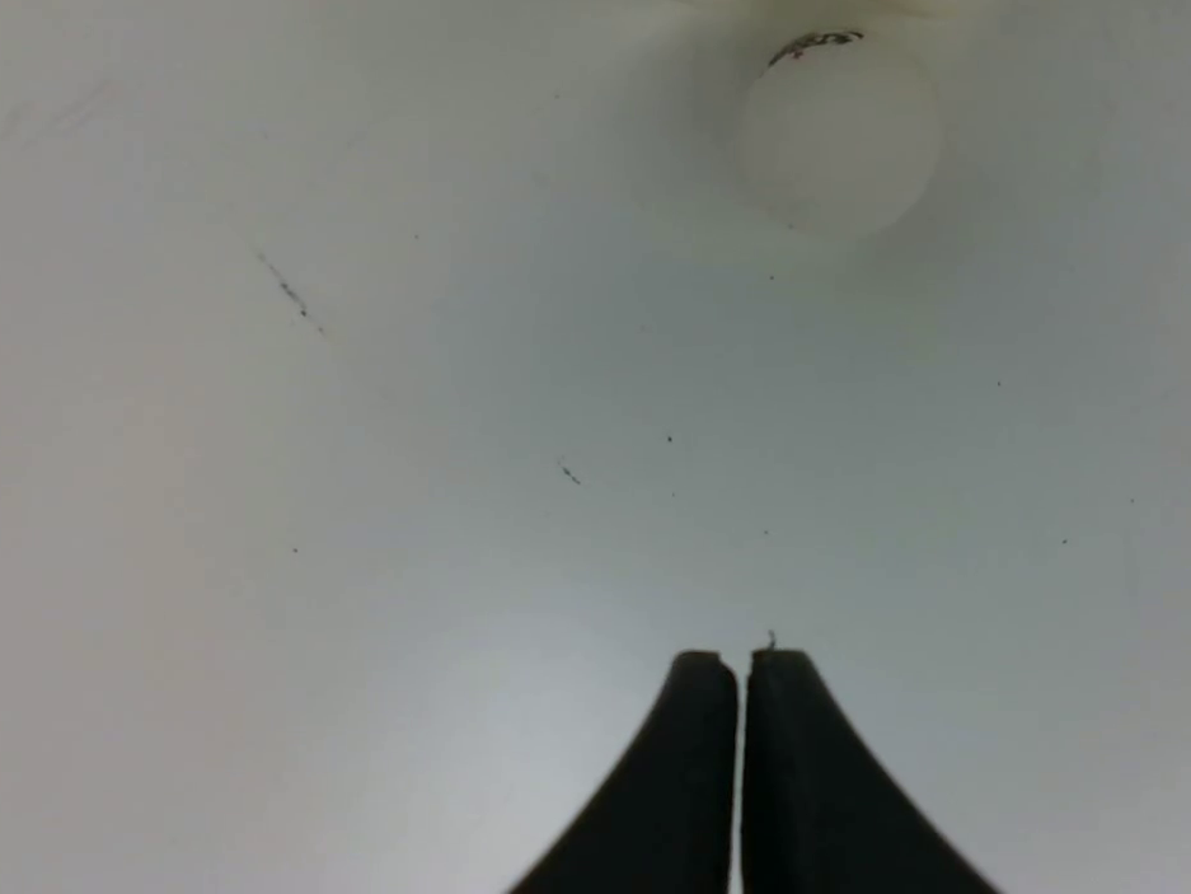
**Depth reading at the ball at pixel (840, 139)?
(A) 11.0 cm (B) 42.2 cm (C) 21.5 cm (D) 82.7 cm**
C

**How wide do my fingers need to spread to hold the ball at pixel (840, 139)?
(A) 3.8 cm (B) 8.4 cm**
A

